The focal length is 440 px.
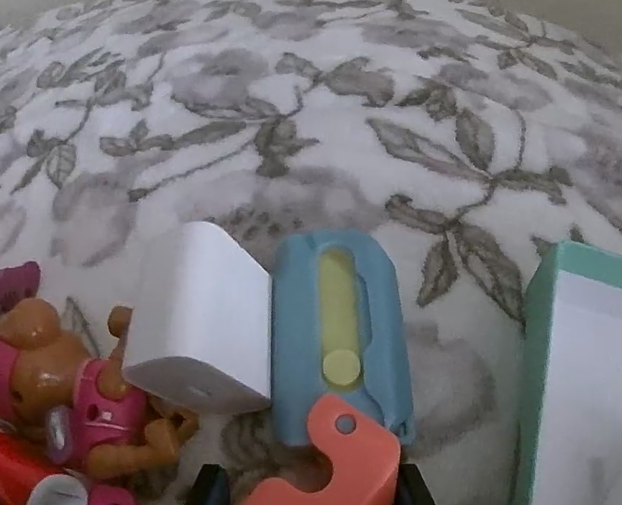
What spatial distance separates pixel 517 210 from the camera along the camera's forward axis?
0.562 ft

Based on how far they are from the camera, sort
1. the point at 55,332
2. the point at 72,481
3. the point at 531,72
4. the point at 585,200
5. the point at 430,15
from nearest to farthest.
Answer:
the point at 72,481 → the point at 55,332 → the point at 585,200 → the point at 531,72 → the point at 430,15

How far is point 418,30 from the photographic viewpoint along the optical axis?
27.5 centimetres

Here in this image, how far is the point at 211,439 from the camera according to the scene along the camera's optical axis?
122mm

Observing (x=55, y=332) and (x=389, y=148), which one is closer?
(x=55, y=332)

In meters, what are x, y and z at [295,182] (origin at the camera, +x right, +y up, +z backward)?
(-0.006, 0.029, -0.184)

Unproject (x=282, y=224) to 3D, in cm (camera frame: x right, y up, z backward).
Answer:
(-1.1, 1.1, -17.0)

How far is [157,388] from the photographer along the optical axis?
10.6 cm

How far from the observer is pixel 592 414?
117 millimetres

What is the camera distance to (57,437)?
96 mm

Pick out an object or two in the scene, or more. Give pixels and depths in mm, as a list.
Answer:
- white block [202,328]: 103 mm
- tube [19,480]: 89 mm
- dog [72,389]: 110 mm

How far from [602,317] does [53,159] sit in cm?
27.1

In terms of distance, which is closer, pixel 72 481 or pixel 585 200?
pixel 72 481

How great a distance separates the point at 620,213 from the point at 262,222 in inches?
6.45

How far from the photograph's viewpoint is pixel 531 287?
14.0cm

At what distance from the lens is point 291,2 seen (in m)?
0.314

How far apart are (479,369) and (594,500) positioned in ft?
0.191

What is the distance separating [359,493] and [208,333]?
0.053 meters
